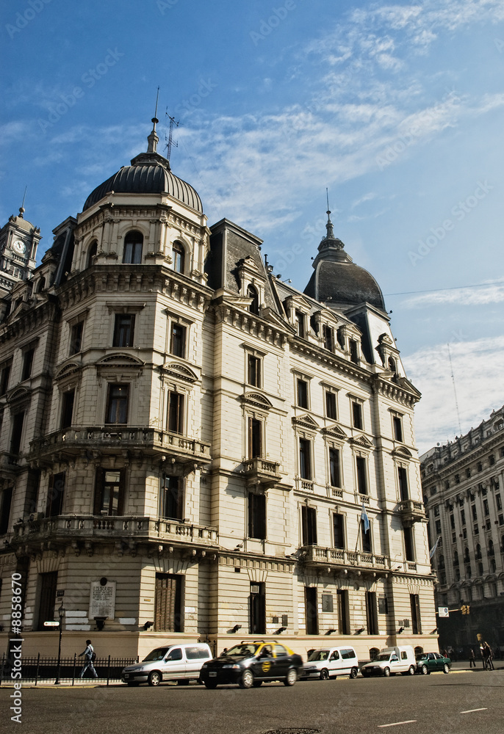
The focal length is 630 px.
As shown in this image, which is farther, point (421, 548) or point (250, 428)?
point (421, 548)

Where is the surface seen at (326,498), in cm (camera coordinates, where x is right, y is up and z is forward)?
(516, -907, 4347)

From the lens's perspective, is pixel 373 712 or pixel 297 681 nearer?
pixel 373 712

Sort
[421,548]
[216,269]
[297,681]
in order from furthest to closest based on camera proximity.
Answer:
[421,548] → [216,269] → [297,681]

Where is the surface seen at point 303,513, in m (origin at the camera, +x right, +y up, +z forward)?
(3.38, -9.71, 41.62)

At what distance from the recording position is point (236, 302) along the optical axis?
134 ft

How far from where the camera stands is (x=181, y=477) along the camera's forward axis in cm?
3431

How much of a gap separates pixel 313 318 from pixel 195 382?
1574cm

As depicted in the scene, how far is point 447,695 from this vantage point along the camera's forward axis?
62.0 ft

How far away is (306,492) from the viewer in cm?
4212

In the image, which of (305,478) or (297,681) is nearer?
(297,681)

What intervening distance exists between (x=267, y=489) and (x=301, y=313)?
50.0 feet

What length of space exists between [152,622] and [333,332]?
27.4 m

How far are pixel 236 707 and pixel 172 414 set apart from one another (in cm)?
2082

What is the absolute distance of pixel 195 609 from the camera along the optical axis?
108 ft

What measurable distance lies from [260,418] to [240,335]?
222 inches

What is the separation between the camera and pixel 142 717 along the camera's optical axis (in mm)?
13500

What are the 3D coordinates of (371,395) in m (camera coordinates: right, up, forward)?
(9.87, -2.34, 51.94)

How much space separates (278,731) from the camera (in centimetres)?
1162

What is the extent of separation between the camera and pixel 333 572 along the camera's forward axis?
137ft

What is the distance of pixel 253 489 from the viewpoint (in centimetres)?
3766

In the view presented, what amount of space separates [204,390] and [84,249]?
11952 millimetres

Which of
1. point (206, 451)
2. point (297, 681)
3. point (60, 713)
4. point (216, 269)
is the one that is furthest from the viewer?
point (216, 269)
